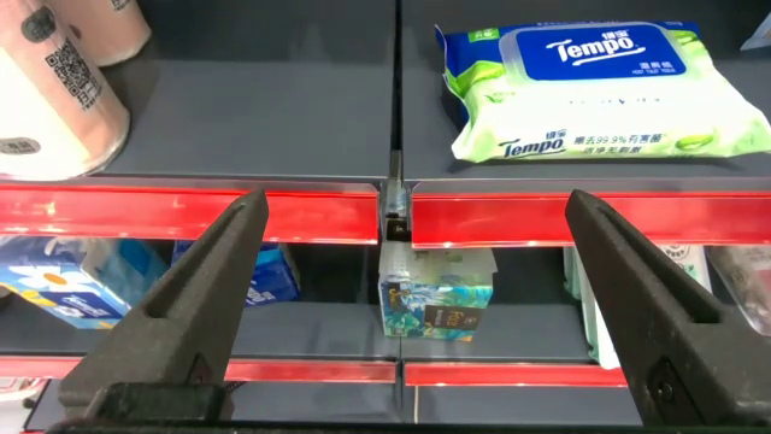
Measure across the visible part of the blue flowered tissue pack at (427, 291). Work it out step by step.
Real span: about 13.1 cm
Opposite edges: (379, 288), (491, 296)
Span in pixels = sqrt((491 - 379)^2 + (296 - 288)^2) = 112 px
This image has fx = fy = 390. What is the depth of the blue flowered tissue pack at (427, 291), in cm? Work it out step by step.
Distance from the camera = focal length * real span / span in pixels = 390 * 13.1 / 112 = 45.6 cm
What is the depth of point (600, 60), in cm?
25.0
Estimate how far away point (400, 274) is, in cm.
45.0
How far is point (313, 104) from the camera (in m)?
0.308
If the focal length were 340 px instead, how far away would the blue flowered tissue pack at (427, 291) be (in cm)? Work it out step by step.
Distance from the camera = focal length * real span / span in pixels = 340 * 13.1 / 112 = 39.8 cm
